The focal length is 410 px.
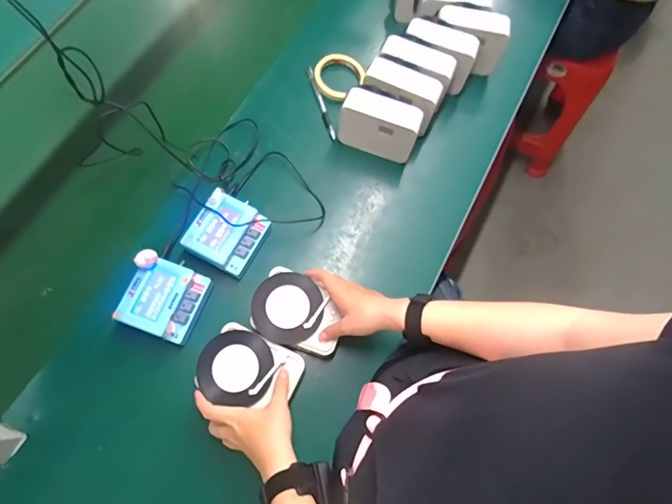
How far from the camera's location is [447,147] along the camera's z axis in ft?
2.541

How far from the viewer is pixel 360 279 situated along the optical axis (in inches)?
26.25

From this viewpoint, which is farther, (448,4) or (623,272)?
(623,272)

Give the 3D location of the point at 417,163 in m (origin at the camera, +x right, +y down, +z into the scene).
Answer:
(0.147, -0.158, 0.739)

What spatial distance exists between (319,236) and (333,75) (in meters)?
0.309

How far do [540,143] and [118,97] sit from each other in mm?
1313

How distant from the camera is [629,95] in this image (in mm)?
1256

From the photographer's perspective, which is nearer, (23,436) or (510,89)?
(23,436)

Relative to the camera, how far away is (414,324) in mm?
489

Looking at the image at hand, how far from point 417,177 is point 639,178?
1.233m

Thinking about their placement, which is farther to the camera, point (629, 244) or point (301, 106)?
point (629, 244)

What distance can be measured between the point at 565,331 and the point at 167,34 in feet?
2.913

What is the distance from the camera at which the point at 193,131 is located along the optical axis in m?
0.839

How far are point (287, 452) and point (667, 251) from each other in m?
1.797

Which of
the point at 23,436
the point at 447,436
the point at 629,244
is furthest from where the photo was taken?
the point at 629,244

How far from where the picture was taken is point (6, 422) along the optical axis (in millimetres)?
549

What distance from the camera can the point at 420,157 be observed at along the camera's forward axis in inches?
29.21

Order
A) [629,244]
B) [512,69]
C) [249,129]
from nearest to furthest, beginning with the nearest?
[249,129], [512,69], [629,244]

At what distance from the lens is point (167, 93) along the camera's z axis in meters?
0.832

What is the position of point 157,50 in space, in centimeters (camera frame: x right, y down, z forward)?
(-35.9, -40.7, 83.3)

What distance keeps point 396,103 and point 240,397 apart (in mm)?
486

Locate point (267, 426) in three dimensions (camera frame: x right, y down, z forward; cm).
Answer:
(-8.0, 20.5, 48.5)

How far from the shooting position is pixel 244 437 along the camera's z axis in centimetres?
49.7
